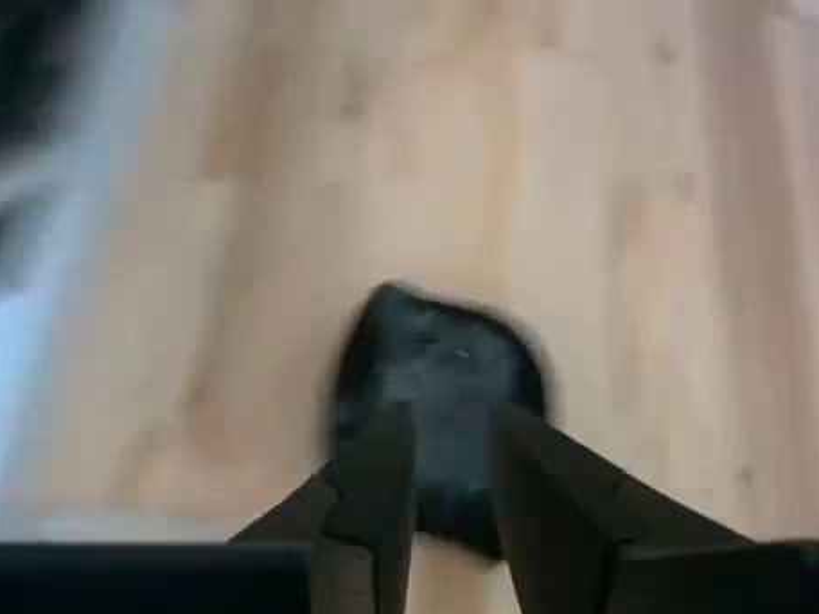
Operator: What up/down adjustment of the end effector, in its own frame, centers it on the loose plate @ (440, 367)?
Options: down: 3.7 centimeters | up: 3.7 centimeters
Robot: down: 3.7 centimeters
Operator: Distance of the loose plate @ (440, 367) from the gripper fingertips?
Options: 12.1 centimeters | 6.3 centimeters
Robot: 12.1 centimeters
